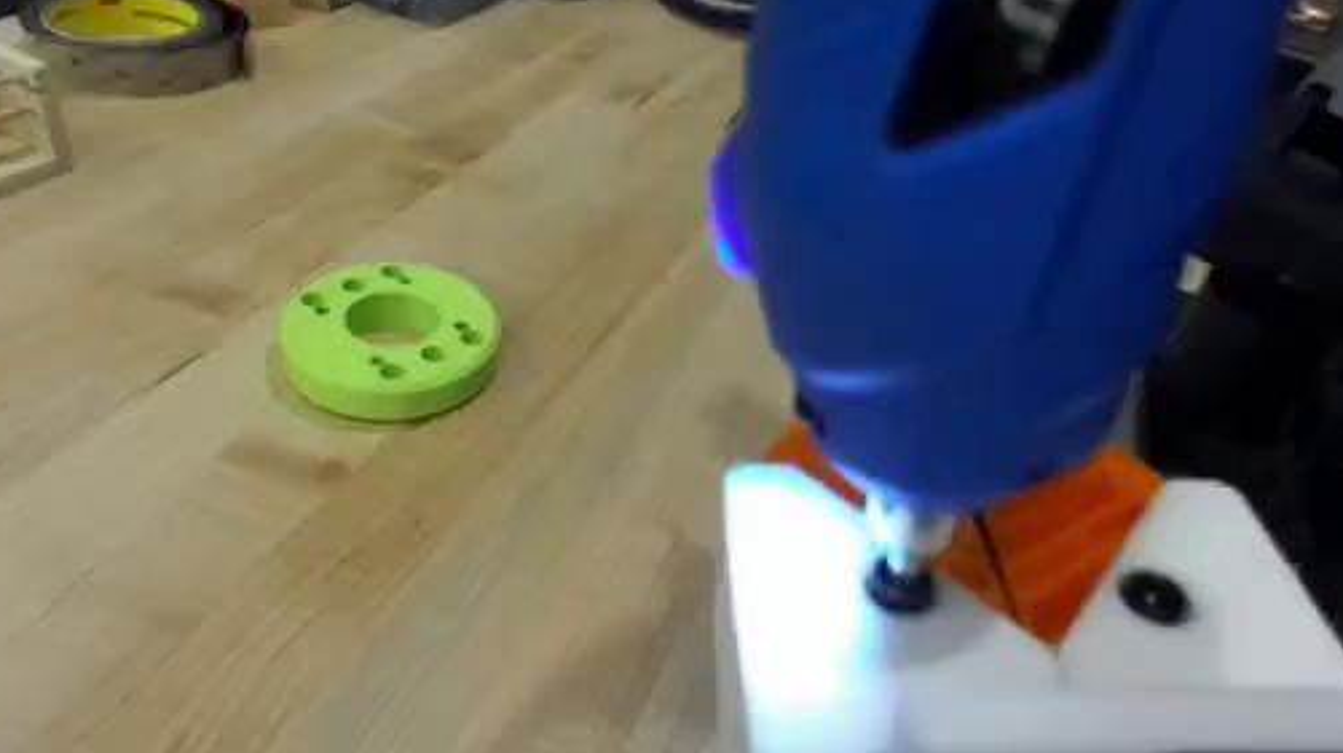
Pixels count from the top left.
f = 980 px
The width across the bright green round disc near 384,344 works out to 8.7 cm.
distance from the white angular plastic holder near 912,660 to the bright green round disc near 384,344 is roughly 34.0 cm
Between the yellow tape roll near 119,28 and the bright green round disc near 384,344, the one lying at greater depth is the yellow tape roll.
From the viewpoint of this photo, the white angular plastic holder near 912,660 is 11.9 cm away.
